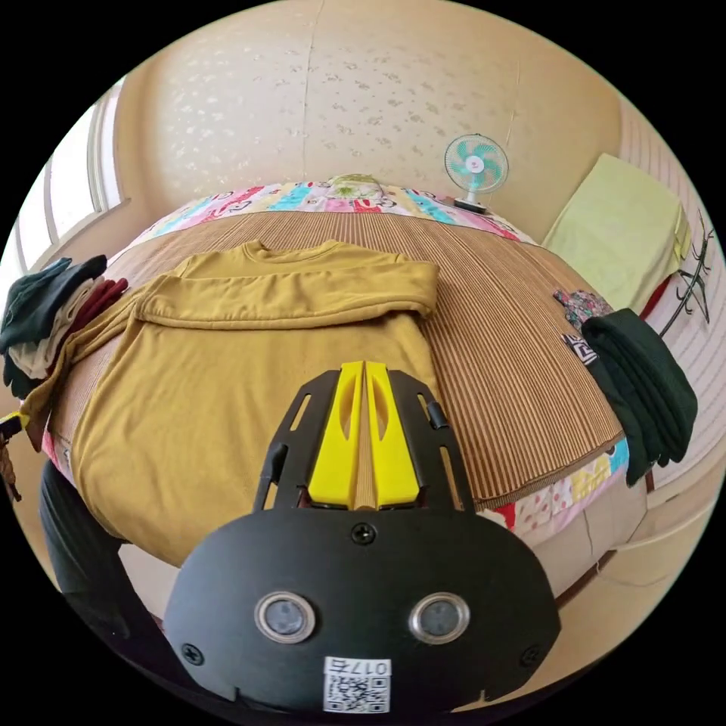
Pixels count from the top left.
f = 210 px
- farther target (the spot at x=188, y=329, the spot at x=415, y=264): spot at x=415, y=264
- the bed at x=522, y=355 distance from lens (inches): 12.1
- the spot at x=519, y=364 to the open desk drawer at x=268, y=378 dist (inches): no open desk drawer in this image
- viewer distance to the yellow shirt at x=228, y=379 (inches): 8.7
